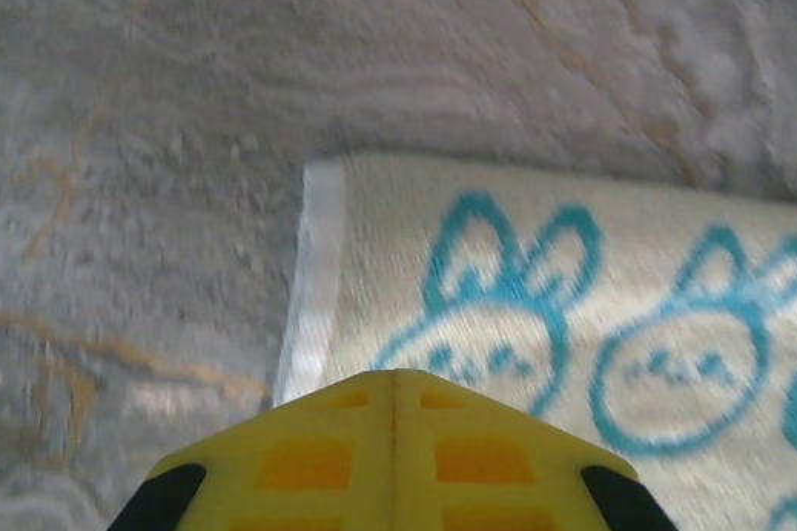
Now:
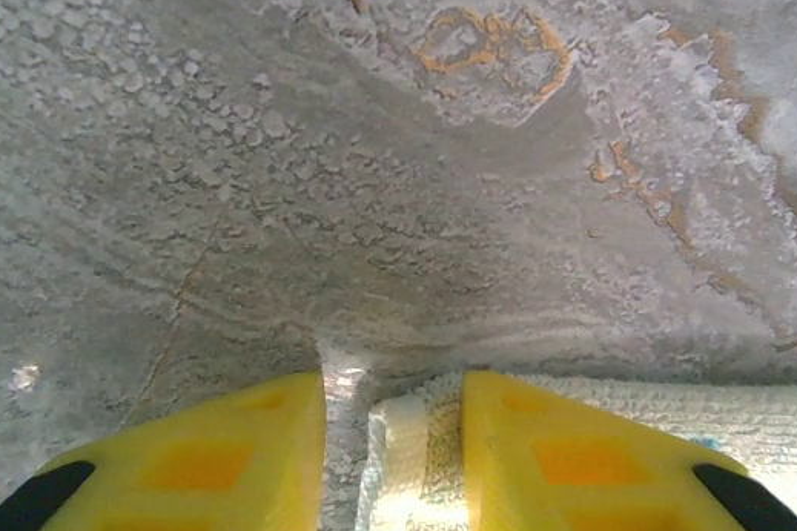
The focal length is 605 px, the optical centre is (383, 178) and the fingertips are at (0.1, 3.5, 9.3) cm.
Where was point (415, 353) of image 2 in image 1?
[320, 92]
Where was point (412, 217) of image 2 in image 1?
out of view
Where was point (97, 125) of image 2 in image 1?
out of view
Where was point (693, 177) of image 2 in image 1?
out of view
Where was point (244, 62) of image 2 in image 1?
out of view
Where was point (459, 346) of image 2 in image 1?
[356, 90]
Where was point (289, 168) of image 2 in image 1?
out of view
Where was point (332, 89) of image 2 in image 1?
out of view
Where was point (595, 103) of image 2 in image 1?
out of view
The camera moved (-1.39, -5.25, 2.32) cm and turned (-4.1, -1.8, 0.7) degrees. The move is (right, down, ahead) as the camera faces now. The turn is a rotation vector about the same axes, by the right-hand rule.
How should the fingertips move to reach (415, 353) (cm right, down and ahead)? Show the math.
Same point in image 1: (320, 92)
Lens distortion: small
Without the rotation = (320, 92) rotated by (4.1, 1.8, -0.7) degrees = (337, 48)
Parallax in y = 48 − 353 = -305 px
Pixels from centre = 48 − 178 = -130 px
Depth = (focal length × move down − pixels from centre × move ahead) ÷ parallax = (605 × (-5.25) − (-130) × 2.32) ÷ (-305) = (-3176.25 − (-301.6)) ÷ (-305) = -2874.65 ÷ (-305) = 9.4 cm
Right of the camera = (x − centre x) × depth ÷ focal length = (415 − 383) × 9.4 ÷ 605 = 0.5 cm
Down from the camera = (y − centre y) × depth ÷ focal length = (353 − 178) × 9.4 ÷ 605 = 2.7 cm
Offset = (right, down, depth) − fingertips = (0.5, 2.7, 9.4) − (0.1, 3.5, 9.3) = (0.4, -0.8, 0.1) cm
Between the fingers? yes
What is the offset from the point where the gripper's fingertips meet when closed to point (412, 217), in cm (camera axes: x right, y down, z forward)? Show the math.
Same point in image 1: out of view, so can't triangulate
Estimated depth ≈ 8.7 cm
Right of the camera = (x − centre x) × depth ÷ focal length = (412 − 383) × 8.7 ÷ 605 = 0.4 cm
Down from the camera = (y − centre y) × depth ÷ focal length = (217 − 178) × 8.7 ÷ 605 = 0.6 cm
Offset = (right, down, depth) − fingertips = (0.4, 0.6, 8.7) − (0.1, 3.5, 9.3) = (0.3, -2.9, -0.6) cm
Between the fingers? no
